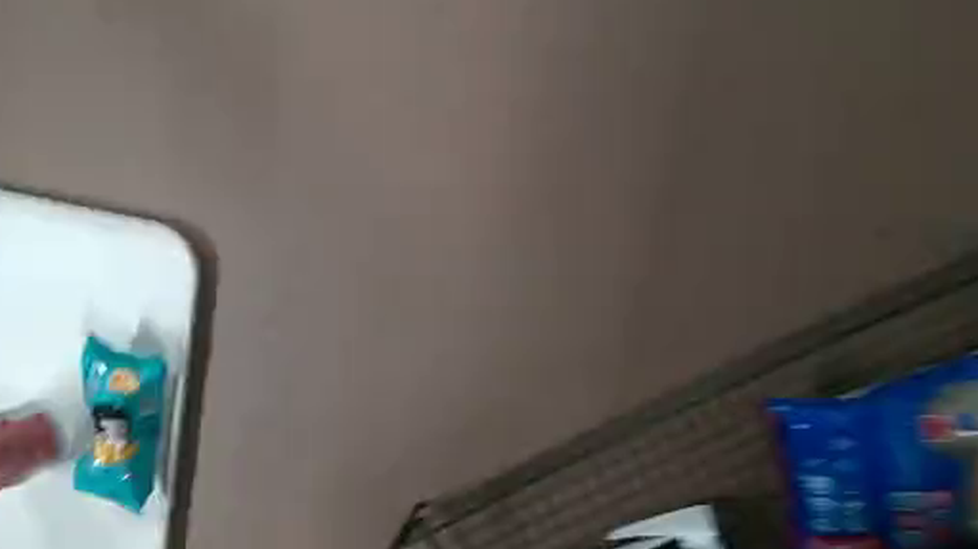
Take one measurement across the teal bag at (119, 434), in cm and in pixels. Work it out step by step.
Actual size ≈ 10.4 cm
Edges: (116, 503), (124, 352)
Apparent size = √((124 − 116)² + (503 − 352)²) = 151 px
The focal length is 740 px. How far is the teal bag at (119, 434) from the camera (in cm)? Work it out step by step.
Distance = focal length × actual size / apparent size = 740 × 10.4 / 151 = 51.0 cm
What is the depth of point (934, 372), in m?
0.395
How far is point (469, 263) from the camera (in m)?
0.467
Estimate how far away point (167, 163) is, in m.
0.497
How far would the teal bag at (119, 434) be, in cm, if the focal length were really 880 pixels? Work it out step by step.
Distance = focal length × actual size / apparent size = 880 × 10.4 / 151 = 60.6 cm
